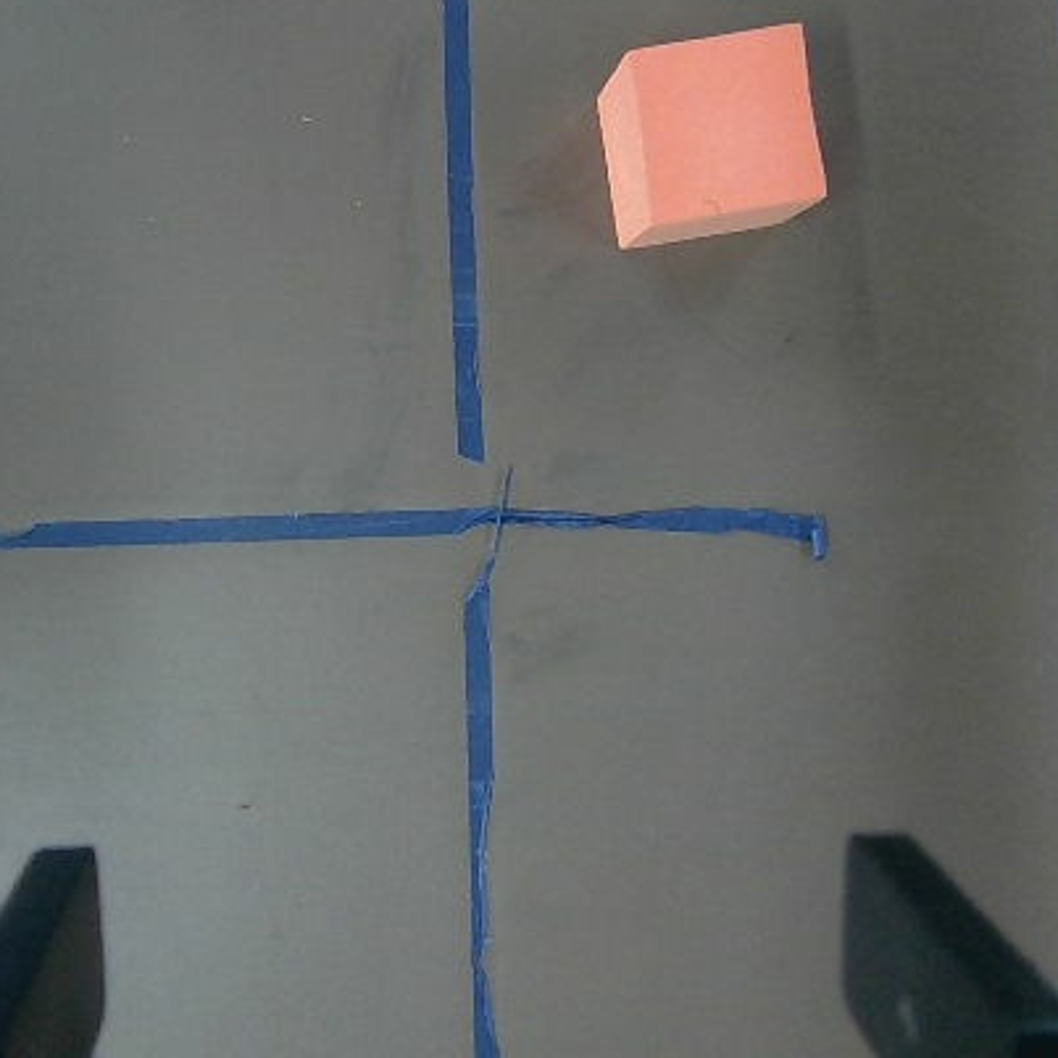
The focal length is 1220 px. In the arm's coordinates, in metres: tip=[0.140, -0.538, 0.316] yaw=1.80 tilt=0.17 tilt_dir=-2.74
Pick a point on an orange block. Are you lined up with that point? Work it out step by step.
Orange block: at (711, 138)
Spot straight below the gripper: (438, 632)
Gap right in the image ≈ 0.095 m
Gap up in the image ≈ 0.168 m
Image right, in the arm's axes = (cos(yaw), sin(yaw)) = (cos(1.80), sin(1.80)) = (-0.227, 0.974)
Image up, in the arm's axes = (-sin(yaw), cos(yaw)) = (-0.974, -0.227)
Move = gap right × image right + gap up × image up = 0.095 × (-0.227, 0.974) + 0.168 × (-0.974, -0.227) = (-0.185, 0.054) m
New position = tip + move = (0.140, -0.538) + (-0.185, 0.054) = (-0.045, -0.484) m
Distance to move = √((-0.185)² + 0.054²) = 0.193 m
Lined up (within 0.02 m)? 0.193 ≥ 0.02, so no
